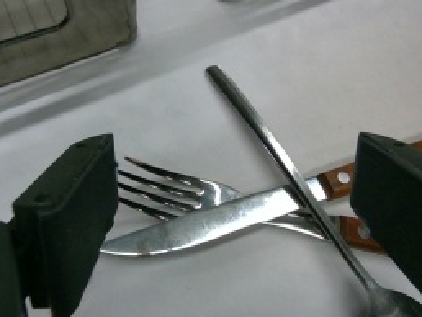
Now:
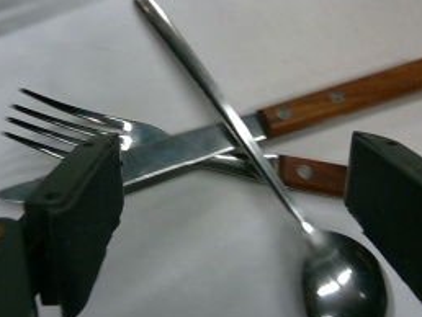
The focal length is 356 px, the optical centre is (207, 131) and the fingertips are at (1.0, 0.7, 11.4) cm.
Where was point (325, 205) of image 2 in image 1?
[383, 263]
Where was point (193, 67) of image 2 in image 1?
[260, 129]
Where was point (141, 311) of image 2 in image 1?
out of view
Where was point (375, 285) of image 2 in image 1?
out of view
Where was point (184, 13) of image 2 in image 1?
[250, 81]
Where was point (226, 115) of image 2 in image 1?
[290, 174]
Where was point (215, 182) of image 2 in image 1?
[284, 239]
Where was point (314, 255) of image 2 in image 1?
[377, 312]
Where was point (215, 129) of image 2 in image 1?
[282, 190]
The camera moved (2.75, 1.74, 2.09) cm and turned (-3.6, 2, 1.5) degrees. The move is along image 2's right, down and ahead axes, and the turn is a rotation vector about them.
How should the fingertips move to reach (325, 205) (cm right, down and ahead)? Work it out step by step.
In image 1: (383, 263)
Lens distortion: small
Corrected for the turn = (383, 263) rotated by (3.6, -2, -1.5) degrees = (367, 232)
Parallax in x = 367 - 325 = 42 px
Pixels from centre = 367 - 207 = 160 px
Depth = (focal length * move right - pixels from centre * move ahead) / parallax = (356 * 2.75 - 160 * 2.09) / 42 = (979 - 334.4) / 42 = 644.6 / 42 = 15.3 cm
Right of the camera = (x - centre x) * depth / focal length = (325 - 207) * 15.3 / 356 = 5.1 cm
Down from the camera = (y - centre y) * depth / focal length = (205 - 131) * 15.3 / 356 = 3.2 cm
From the fingertips = (right, down, depth) - fingertips = (5.1, 3.2, 15.3) - (1.0, 0.7, 11.4) = (4.1, 2.5, 3.9) cm
Between the fingers? no
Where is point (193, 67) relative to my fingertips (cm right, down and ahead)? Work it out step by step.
In image 1: (260, 129)
Lens distortion: small
Corrected for the turn = (260, 129) rotated by (3.6, -2, -1.5) degrees = (247, 105)
Parallax in x = 247 - 193 = 54 px
Pixels from centre = 247 - 207 = 40 px
Depth = (focal length * move right - pixels from centre * move ahead) / parallax = (356 * 2.75 - 40 * 2.09) / 54 = (979 - 83.6) / 54 = 895.4 / 54 = 16.6 cm
Right of the camera = (x - centre x) * depth / focal length = (193 - 207) * 16.6 / 356 = -0.7 cm
Down from the camera = (y - centre y) * depth / focal length = (67 - 131) * 16.6 / 356 = -3.0 cm
From the fingertips = (right, down, depth) - fingertips = (-0.7, -3.0, 16.6) - (1.0, 0.7, 11.4) = (-1.7, -3.7, 5.2) cm
Between the fingers? no
